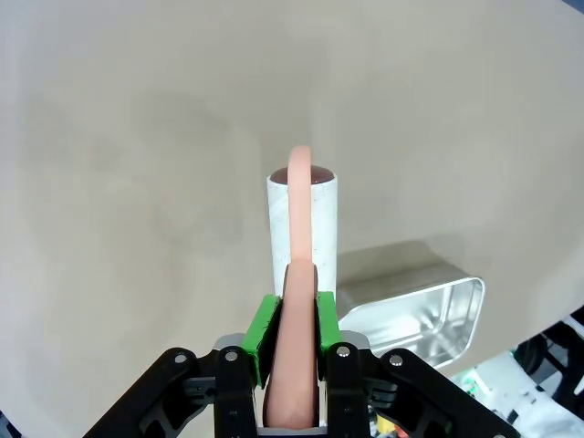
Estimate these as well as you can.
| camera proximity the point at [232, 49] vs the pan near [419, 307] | point at [232, 49] |
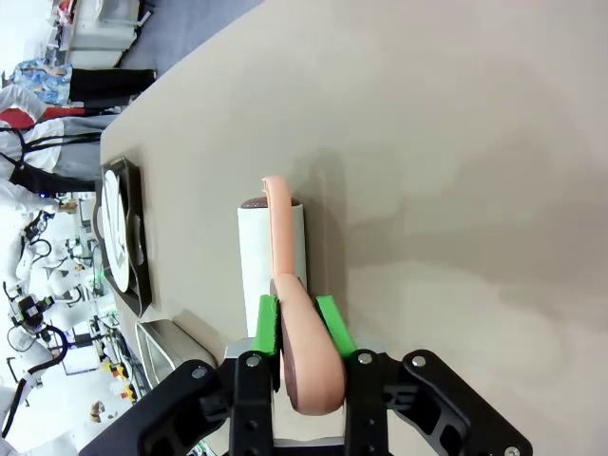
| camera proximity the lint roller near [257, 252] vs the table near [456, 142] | table |
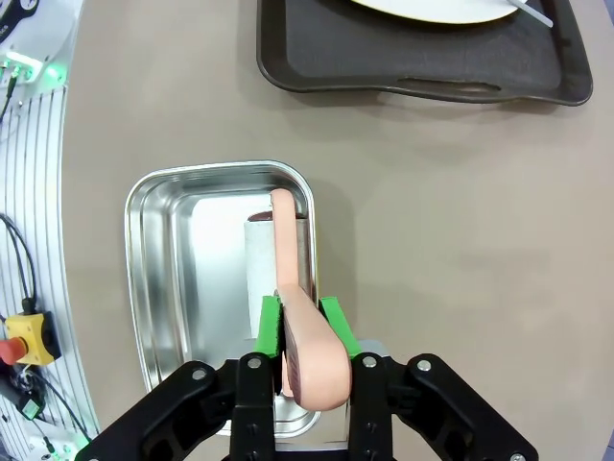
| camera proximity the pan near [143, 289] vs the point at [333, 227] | pan near [143, 289] |
